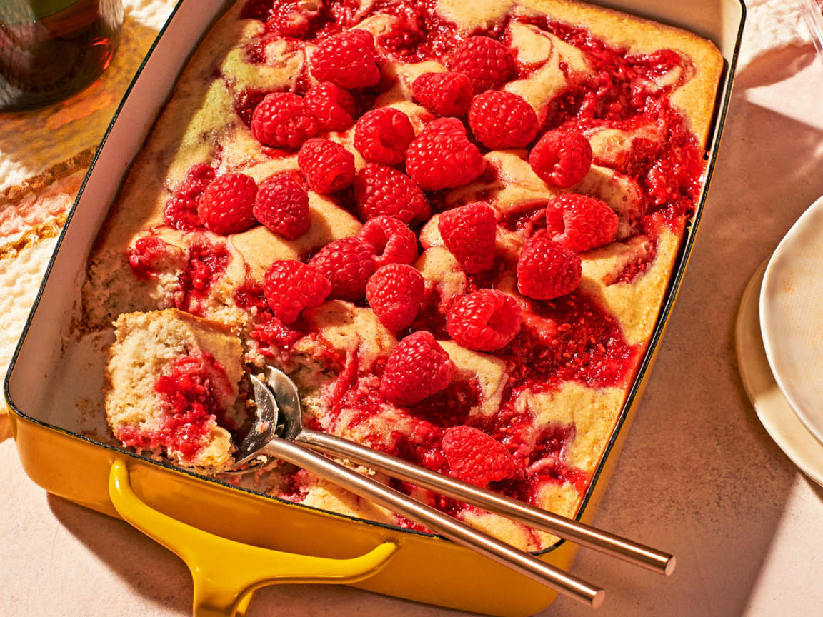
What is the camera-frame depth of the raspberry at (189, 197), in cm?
125.2
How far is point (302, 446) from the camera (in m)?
1.15
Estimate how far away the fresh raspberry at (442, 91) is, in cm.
127.3
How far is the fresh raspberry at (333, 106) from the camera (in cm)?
127.1
